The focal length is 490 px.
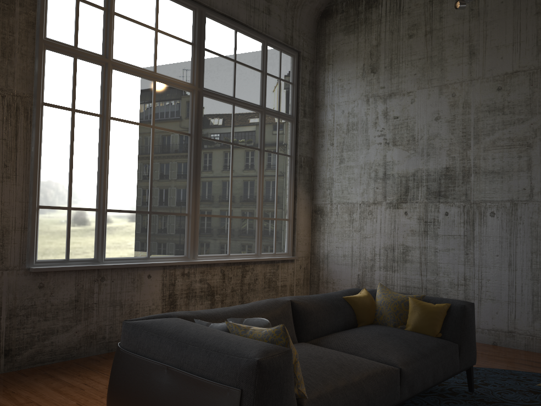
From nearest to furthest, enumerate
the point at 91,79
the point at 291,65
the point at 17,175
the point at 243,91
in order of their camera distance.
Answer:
the point at 17,175 → the point at 91,79 → the point at 243,91 → the point at 291,65

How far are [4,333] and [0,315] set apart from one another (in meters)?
0.18

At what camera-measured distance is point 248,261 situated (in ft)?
22.8

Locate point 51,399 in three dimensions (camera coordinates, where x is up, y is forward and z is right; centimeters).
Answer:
(-158, 386, -176)

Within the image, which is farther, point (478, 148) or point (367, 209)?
point (367, 209)

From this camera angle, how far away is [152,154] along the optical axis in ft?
19.3

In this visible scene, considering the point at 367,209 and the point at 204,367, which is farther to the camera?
the point at 367,209

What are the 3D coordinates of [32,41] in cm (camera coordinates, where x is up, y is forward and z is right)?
(157, 477, -231)

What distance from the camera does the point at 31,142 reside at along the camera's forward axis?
4801mm

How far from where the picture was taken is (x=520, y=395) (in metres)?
4.30

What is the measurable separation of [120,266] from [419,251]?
163 inches

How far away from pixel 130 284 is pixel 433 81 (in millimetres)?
4965

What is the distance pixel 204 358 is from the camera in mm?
2496

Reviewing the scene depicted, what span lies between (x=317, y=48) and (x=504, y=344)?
5417 millimetres

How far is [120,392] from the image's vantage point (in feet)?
9.50

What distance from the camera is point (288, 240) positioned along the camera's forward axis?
7.88 metres

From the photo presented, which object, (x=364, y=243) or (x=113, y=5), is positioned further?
(x=364, y=243)

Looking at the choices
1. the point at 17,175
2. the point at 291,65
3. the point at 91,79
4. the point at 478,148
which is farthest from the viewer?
the point at 291,65

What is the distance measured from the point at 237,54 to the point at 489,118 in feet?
11.7

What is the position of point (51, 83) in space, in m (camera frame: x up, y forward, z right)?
(1.22, 4.98, -2.23)

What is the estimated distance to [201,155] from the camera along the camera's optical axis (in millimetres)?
6479

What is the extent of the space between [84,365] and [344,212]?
4.52m

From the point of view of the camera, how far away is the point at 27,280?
469cm
